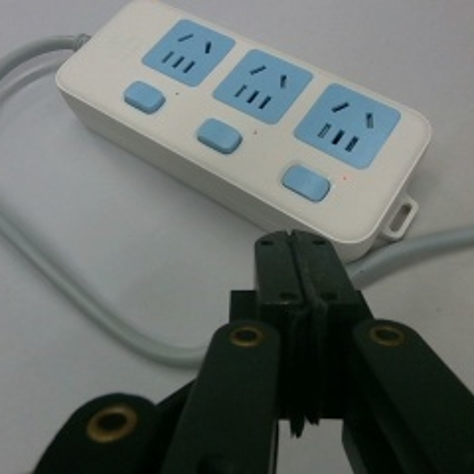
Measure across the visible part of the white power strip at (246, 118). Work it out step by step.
Real span ≈ 7.2 cm
Opposite edges: (213, 198), (274, 53)
Span in pixels = √((274 - 213)² + (198 - 53)²) = 157 px
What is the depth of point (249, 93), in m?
0.186
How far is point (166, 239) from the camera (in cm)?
19.2
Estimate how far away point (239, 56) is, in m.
0.196
